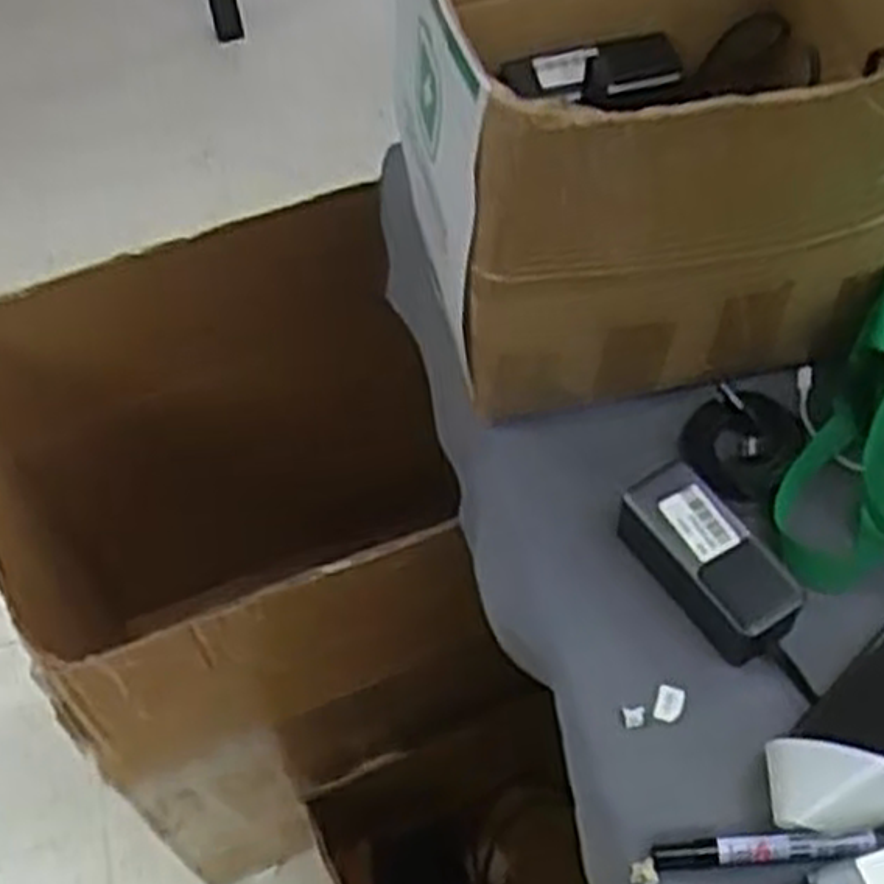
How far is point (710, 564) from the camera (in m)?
0.73
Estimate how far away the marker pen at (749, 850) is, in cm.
68.5
